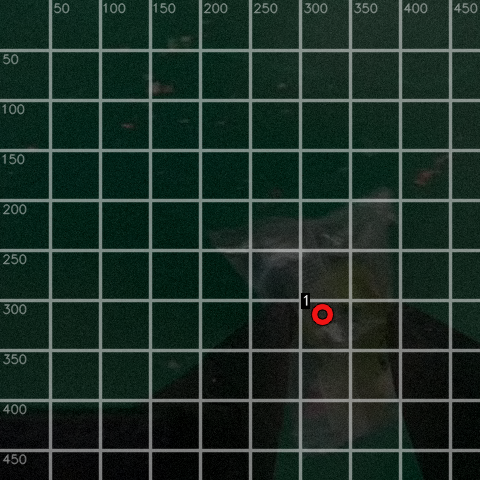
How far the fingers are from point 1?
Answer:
Around 0.6 cm, I'd say.
